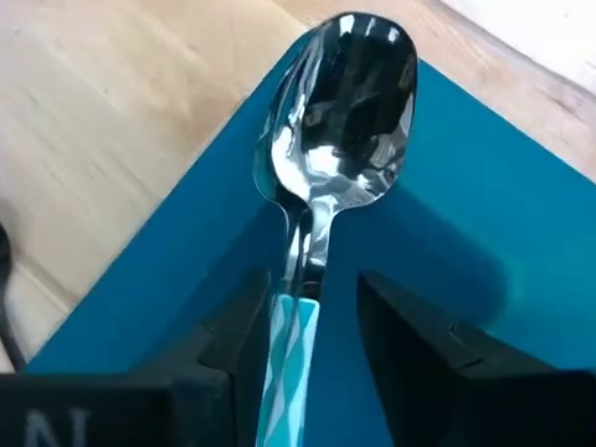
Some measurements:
What is the distance between the camera and the spoon near column 343, row 101 in mm?
Answer: 110 mm
pixel column 324, row 260 further from lens than the blue tray near column 512, row 248
Answer: No
depth from camera for pixel column 527, row 158
Use mm.
Answer: 118 mm
How much further from the camera does pixel column 497, row 217 appear to be than pixel column 545, row 179 in mm?
Answer: 32 mm
Work out how far pixel column 414, row 314 is from the camera's viewpoint. Use mm.
Answer: 78 mm
So how far away from us is pixel column 397, row 406 in this picture in mm?
Answer: 81 mm
Along the viewing direction, how far away is pixel column 379, row 109 in mm?
Answer: 111 mm
